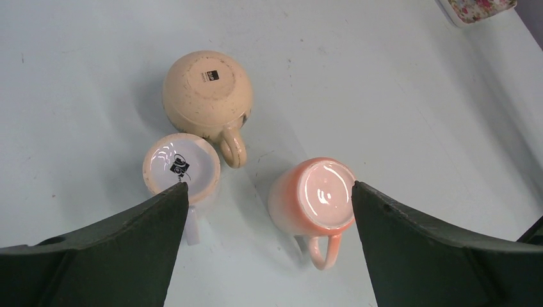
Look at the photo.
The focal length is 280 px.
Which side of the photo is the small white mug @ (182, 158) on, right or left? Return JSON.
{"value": "left"}
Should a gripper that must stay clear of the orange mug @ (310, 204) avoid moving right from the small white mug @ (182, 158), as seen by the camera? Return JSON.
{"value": "yes"}
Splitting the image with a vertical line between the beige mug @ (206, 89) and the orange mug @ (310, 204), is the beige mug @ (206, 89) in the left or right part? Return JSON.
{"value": "left"}
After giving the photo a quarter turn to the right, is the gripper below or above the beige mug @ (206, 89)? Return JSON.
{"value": "below"}
